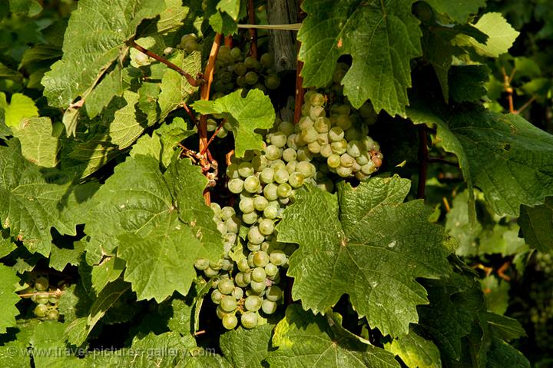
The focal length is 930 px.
Find the depth of the grape bunch seen at (273, 194). Use a full sentence. Answer: The grape bunch seen at (273, 194) appears at a camera distance of 69.6 centimeters.
Find the depth of the grape leaf seen at (364, 251). Use a full sentence. Answer: The grape leaf seen at (364, 251) appears at a camera distance of 69.6 centimeters.
Give your best guess for how wide the grape leaf seen at (364, 251) is. Use a full sentence. Answer: The width of the grape leaf seen at (364, 251) is 12.5 centimeters.
What is the real-world size of the grape bunch seen at (273, 194) at its longest? Use a full sentence. Answer: Measured end to end, the grape bunch seen at (273, 194) is approximately 18.8 centimeters.
